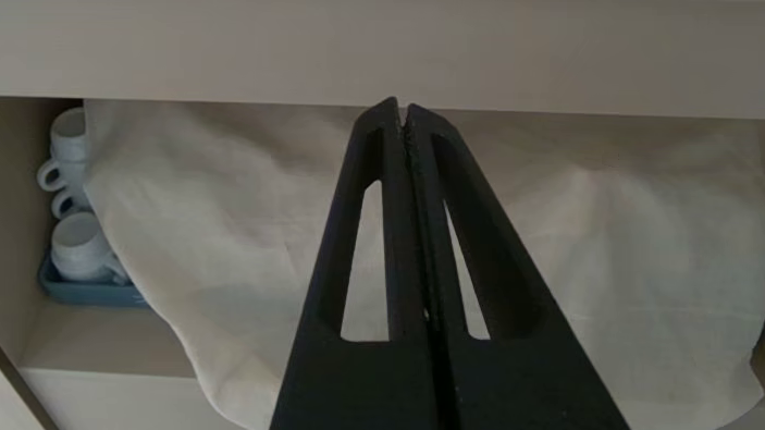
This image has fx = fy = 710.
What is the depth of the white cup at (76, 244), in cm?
78.1
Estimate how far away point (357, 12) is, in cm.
40.3
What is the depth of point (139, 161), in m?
0.727
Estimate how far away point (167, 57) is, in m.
0.438
